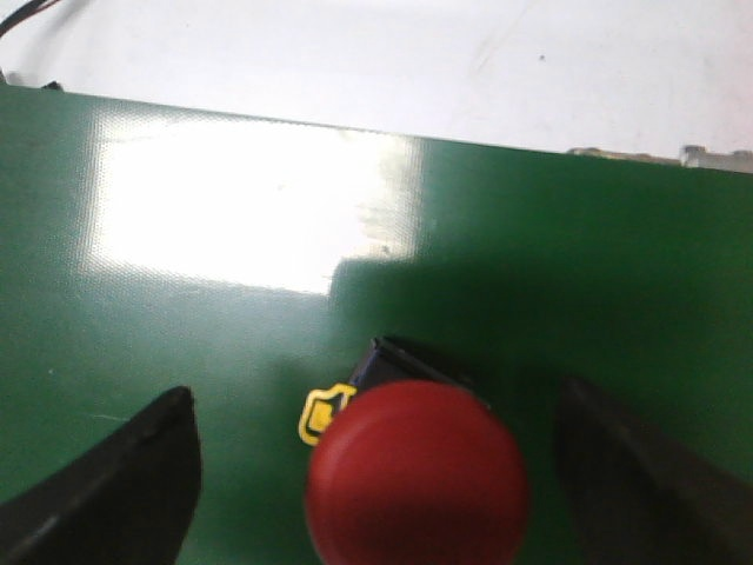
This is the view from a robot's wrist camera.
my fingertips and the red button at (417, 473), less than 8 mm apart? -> no
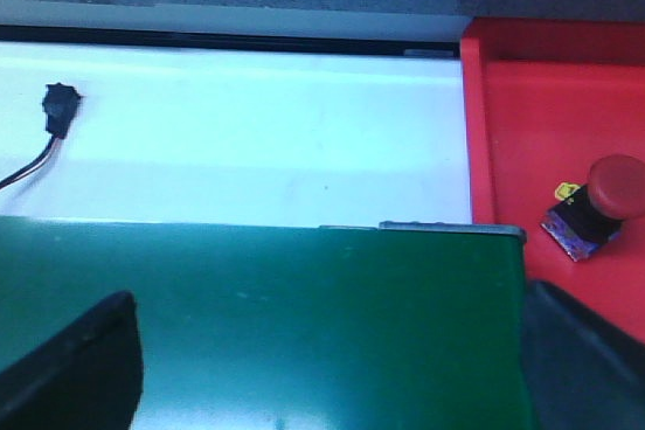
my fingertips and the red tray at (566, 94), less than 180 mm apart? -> no
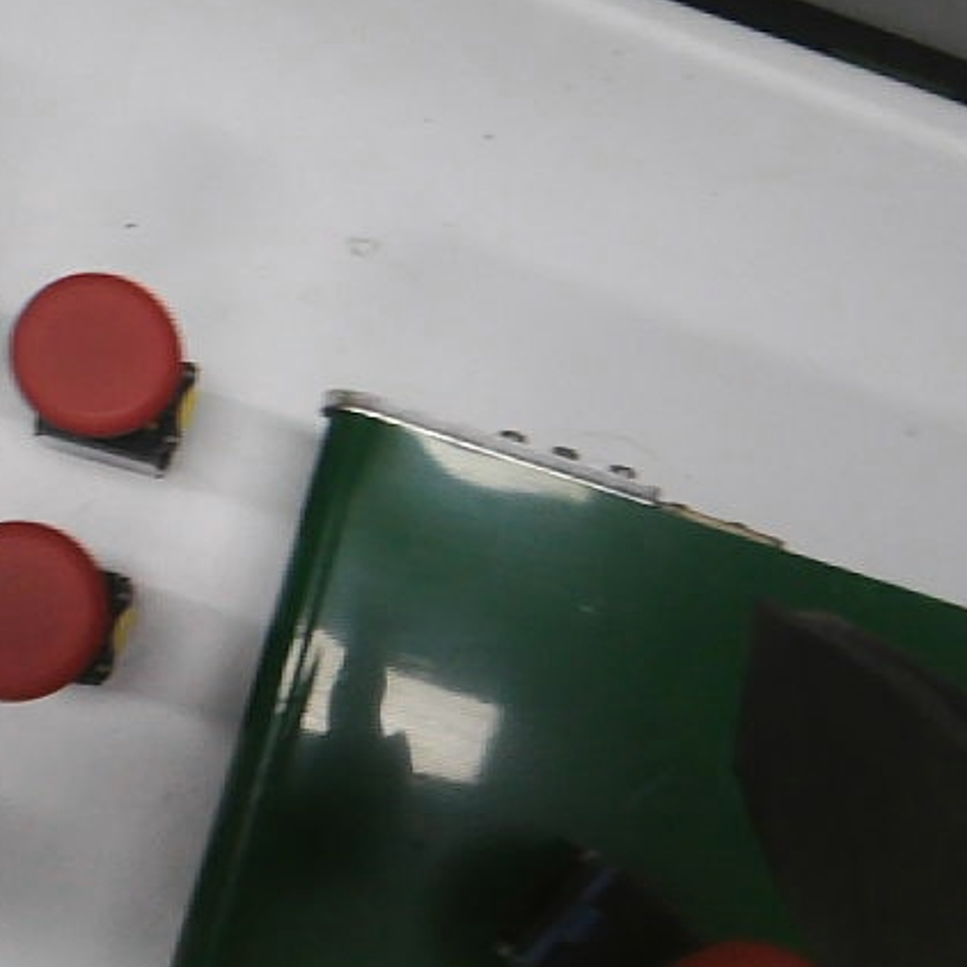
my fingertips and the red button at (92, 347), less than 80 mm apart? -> no
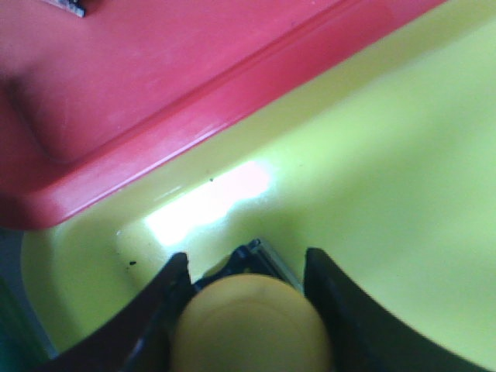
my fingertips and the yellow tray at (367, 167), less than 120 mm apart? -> yes
